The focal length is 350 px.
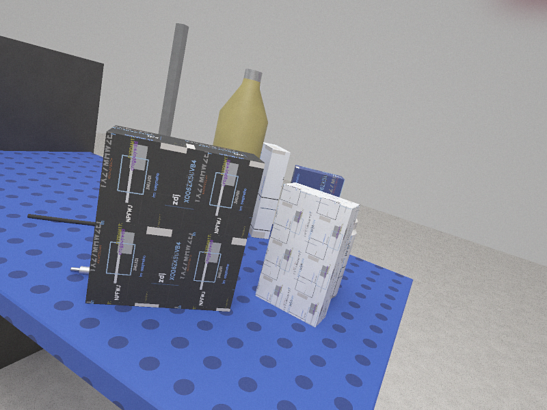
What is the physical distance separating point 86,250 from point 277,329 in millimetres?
298

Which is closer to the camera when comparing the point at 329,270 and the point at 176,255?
the point at 176,255

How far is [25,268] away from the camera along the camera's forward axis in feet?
1.420

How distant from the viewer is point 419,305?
7.364 feet

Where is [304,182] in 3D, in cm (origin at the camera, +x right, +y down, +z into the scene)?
(6.2, -4.4, 70.3)

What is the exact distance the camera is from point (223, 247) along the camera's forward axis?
0.420 metres

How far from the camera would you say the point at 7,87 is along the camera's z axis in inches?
33.59

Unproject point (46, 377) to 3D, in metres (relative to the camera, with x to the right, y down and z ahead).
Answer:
(-0.698, 0.530, 1.088)

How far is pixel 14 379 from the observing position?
41.53 inches

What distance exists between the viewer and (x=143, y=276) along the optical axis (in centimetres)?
40.5

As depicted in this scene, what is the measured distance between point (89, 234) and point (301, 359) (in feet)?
1.271

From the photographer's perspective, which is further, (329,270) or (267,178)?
(267,178)

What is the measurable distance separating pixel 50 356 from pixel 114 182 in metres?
1.117

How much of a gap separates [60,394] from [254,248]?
0.845 metres

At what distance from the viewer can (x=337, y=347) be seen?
0.433 meters

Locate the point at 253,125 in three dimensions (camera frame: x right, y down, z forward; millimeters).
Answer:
(-34, -134, 595)

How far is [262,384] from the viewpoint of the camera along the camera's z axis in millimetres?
345

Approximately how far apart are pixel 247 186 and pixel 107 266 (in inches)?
7.01

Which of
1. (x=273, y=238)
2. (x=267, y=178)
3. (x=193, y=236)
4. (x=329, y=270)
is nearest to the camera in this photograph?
(x=193, y=236)

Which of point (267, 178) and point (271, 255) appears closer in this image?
point (271, 255)

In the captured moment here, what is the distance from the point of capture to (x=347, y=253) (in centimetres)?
52.7

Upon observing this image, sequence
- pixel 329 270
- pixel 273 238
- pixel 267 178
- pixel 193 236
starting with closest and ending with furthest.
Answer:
pixel 193 236, pixel 329 270, pixel 273 238, pixel 267 178

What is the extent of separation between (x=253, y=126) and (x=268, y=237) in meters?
0.246
